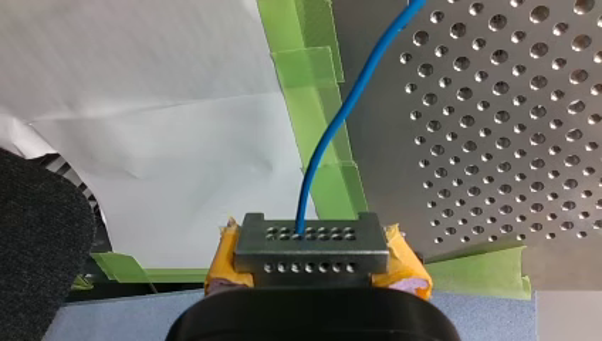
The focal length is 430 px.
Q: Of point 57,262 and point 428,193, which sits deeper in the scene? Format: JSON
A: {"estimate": "point 57,262"}
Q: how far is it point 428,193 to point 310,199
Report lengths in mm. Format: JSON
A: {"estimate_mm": 95}
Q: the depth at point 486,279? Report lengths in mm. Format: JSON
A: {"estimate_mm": 362}
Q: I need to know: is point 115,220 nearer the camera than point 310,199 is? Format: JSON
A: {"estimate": false}
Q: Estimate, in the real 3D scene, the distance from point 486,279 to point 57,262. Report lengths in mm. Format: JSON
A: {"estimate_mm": 390}
